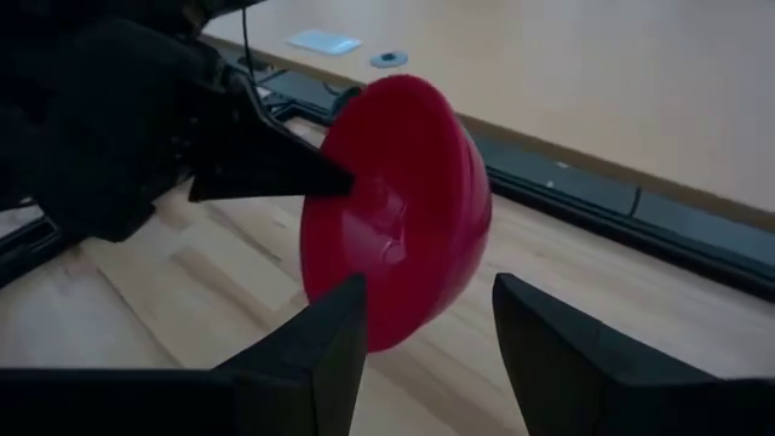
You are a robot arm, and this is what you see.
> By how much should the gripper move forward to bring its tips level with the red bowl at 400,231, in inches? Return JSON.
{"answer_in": 3.8}
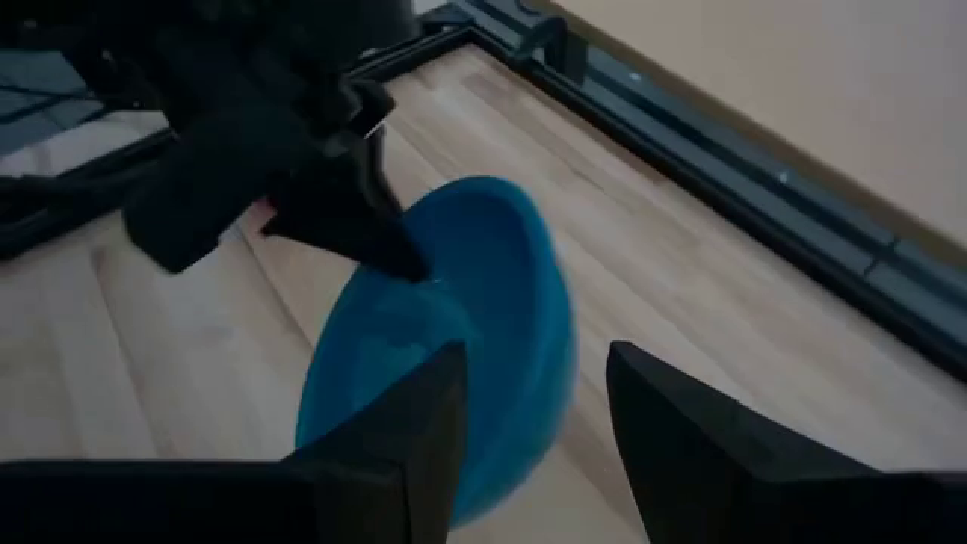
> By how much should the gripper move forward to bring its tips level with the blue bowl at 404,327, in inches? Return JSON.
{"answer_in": 5.4}
